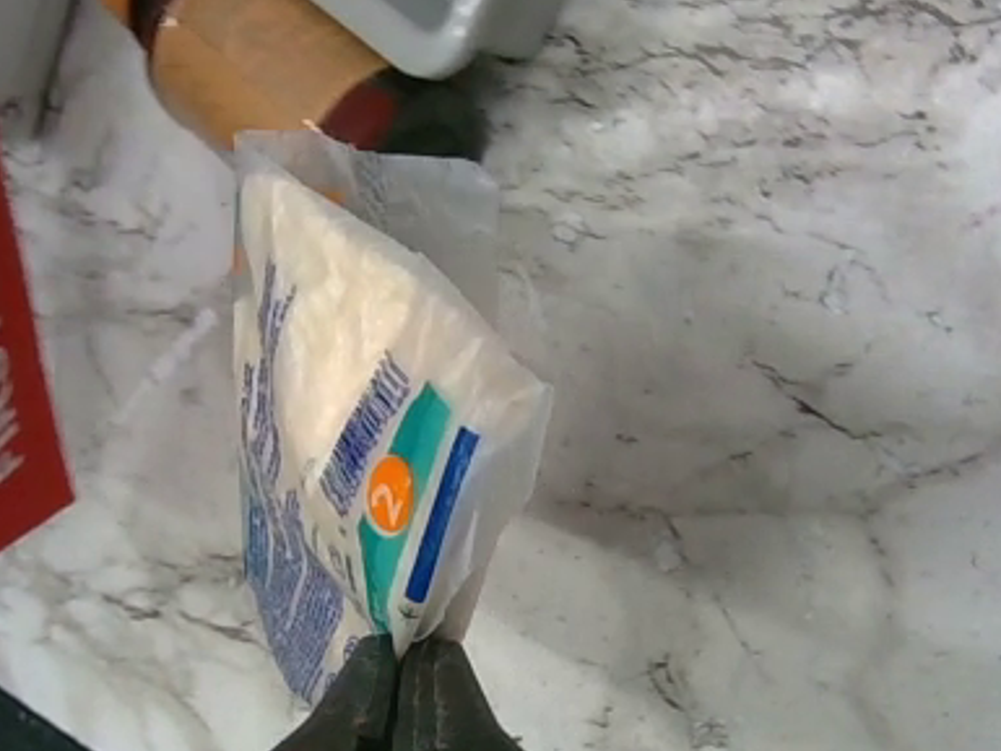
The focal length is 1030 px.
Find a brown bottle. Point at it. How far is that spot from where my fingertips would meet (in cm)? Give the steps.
Where the fingertips would meet: at (407, 655), depth ~ 14.9 cm
Brown bottle: at (245, 55), depth ~ 20.6 cm
Ahead = object depth - fingertip depth = 20.6 - 14.9 = 5.7 cm
Right of the fingertips ~ -3.5 cm
Down from the fingertips ~ -11.4 cm
Straight-line distance = sqrt(ahead**2 + right**2 + down**2) = sqrt(5.7**2 + (-3.5)**2 + (-11.4)**2) = 13.2 cm
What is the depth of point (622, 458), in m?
0.22
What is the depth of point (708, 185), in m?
0.20
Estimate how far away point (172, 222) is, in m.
0.29
